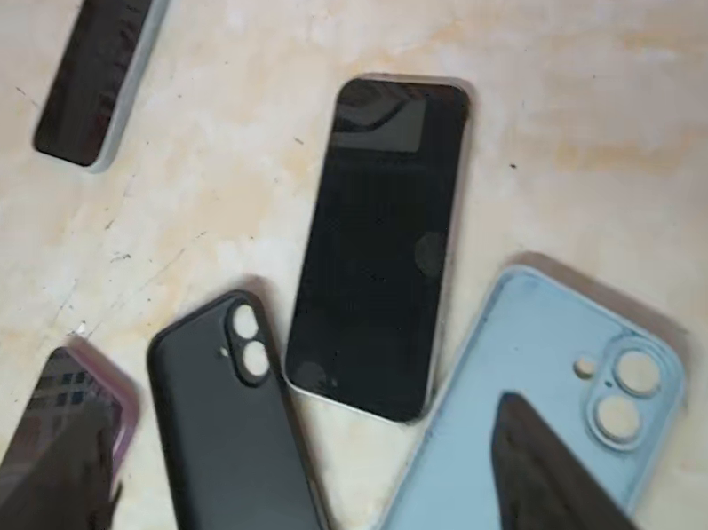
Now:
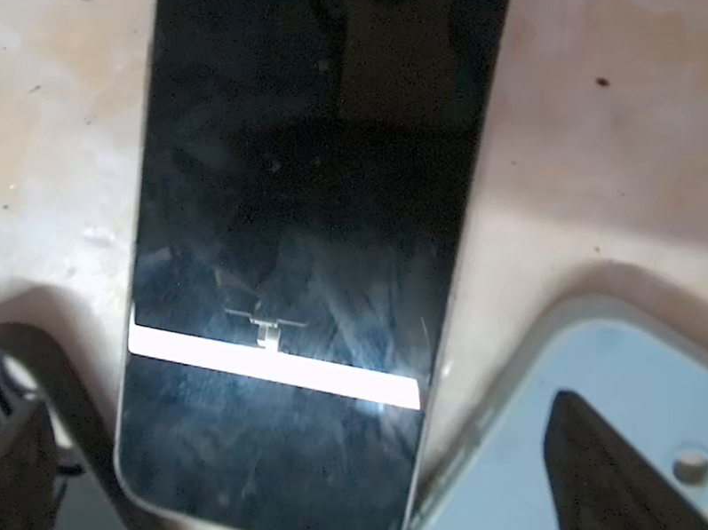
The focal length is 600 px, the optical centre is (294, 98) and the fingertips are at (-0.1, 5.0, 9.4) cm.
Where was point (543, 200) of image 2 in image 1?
[492, 222]
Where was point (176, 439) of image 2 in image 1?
[313, 349]
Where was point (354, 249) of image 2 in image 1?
[400, 238]
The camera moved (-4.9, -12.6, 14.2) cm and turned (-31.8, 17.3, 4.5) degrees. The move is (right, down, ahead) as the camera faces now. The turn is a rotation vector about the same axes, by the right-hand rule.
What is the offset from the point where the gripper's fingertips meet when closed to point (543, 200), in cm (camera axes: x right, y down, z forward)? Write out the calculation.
Match in image 1: (492, 222)
Lens distortion: small
Without the rotation = (492, 222) rotated by (31.8, -17.3, -4.5) degrees = (300, -131)
Shift in y = -131 − 200 = -331 px
Pixels from centre = -131 − 98 = -229 px
Depth = (focal length × move down − pixels from centre × move ahead) ÷ shift = (600 × (-12.6) − (-229) × 14.2) ÷ (-331) = (-7560 − (-3251.8)) ÷ (-331) = -4308.2 ÷ (-331) = 13.0 cm
Right of the camera = (x − centre x) × depth ÷ focal length = (543 − 294) × 13.0 ÷ 600 = 5.4 cm
Down from the camera = (y − centre y) × depth ÷ focal length = (200 − 98) × 13.0 ÷ 600 = 2.2 cm
From the fingertips = (right, down, depth) − fingertips = (5.4, 2.2, 13.0) − (-0.1, 5.0, 9.4) = (5.5, -2.8, 3.6) cm
Between the fingers? no
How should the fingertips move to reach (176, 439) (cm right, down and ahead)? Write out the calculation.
Match in image 1: (313, 349)
Lens distortion: small
Without the rotation = (313, 349) rotated by (31.8, -17.3, -4.5) degrees = (134, 7)
Shift in y = 7 − 439 = -432 px
Pixels from centre = 7 − 98 = -91 px
Depth = (focal length × move down − pixels from centre × move ahead) ÷ shift = (600 × (-12.6) − (-91) × 14.2) ÷ (-432) = (-7560 − (-1292.2)) ÷ (-432) = -6267.8 ÷ (-432) = 14.5 cm
Right of the camera ≈ -2.9 cm
Down from the camera ≈ 7.7 cm
From the fingertips = (right, down, depth) − fingertips = (-2.9, 7.7, 14.5) − (-0.1, 5.0, 9.4) = (-2.8, 2.7, 5.1) cm
Between the fingers? no
